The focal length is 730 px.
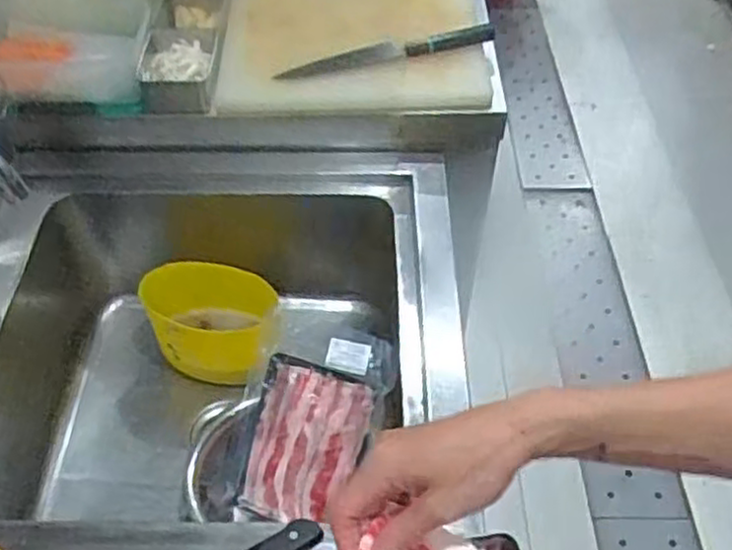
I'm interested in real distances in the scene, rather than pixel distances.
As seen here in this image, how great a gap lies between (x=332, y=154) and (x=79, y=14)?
594mm

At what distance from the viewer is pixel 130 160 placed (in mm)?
1063

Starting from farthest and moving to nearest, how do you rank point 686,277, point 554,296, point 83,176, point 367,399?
point 686,277 → point 554,296 → point 83,176 → point 367,399

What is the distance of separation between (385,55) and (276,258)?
1.138ft

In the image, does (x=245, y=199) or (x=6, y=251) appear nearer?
(x=6, y=251)

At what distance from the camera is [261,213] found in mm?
1088

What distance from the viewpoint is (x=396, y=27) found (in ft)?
4.331

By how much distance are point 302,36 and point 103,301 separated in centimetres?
55.4

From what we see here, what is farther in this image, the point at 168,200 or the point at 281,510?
the point at 168,200

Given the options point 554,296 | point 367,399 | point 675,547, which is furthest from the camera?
point 554,296

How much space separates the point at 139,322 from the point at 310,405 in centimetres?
37.9

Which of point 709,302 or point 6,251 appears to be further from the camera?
point 709,302

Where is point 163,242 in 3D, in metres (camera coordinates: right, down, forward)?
(-0.314, -0.050, 1.126)

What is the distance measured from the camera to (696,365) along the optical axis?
7.236 feet

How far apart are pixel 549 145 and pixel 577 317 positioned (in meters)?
0.618

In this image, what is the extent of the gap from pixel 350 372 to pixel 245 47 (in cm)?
57.1

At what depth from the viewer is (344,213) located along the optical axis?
1075 mm

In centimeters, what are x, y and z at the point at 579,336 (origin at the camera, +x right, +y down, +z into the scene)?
(51.4, 14.8, 178.3)

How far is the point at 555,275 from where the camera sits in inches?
73.90

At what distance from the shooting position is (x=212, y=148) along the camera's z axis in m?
1.074

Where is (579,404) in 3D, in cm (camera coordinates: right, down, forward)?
(13.3, 8.1, 46.0)

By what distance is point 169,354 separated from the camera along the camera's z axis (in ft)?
3.643

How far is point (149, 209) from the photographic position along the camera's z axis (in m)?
1.077
